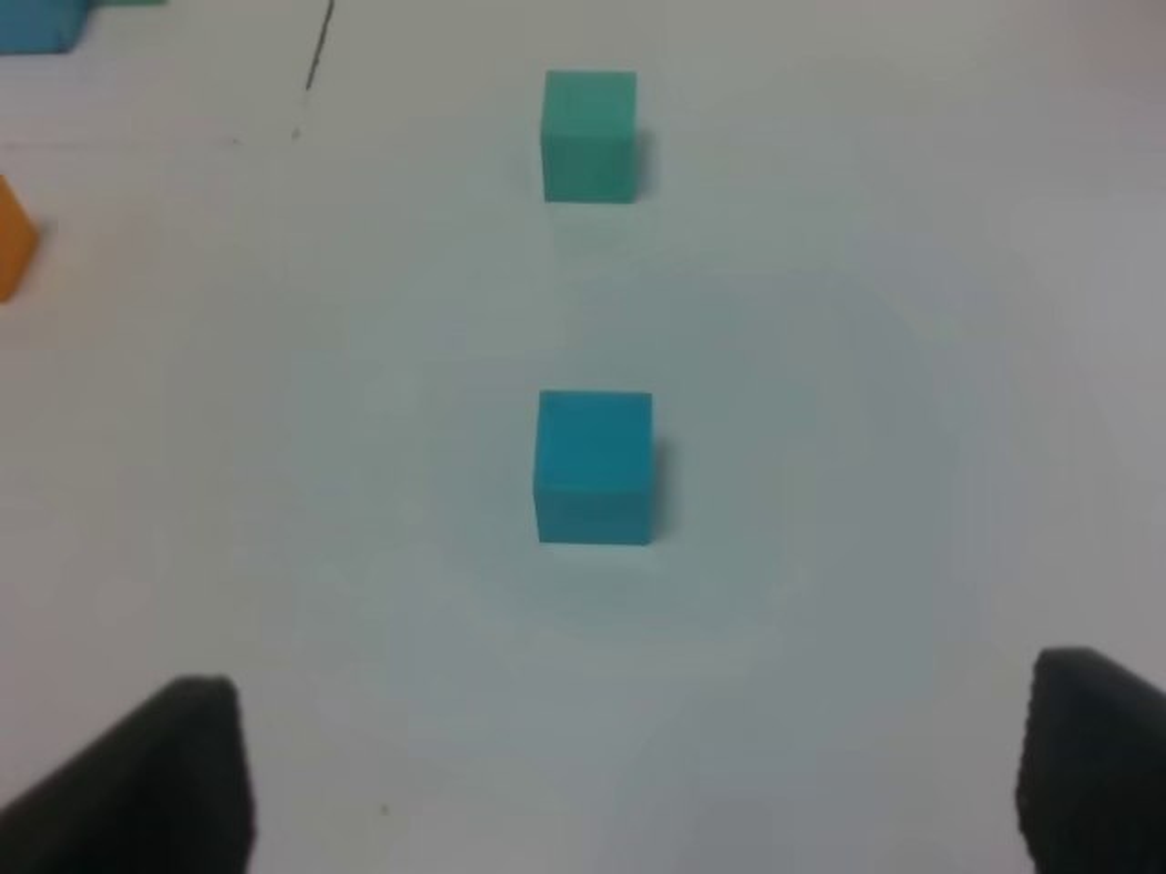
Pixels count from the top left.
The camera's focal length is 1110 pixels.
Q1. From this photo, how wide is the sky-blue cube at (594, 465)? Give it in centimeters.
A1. The sky-blue cube at (594, 465): about 4.0 centimeters.

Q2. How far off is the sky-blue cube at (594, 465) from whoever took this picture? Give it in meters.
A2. That's 0.376 meters.

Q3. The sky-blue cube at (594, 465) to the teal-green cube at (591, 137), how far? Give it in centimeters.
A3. About 17.0 centimeters.

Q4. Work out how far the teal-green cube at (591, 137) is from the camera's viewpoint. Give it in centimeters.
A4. 47.6 centimeters from the camera.

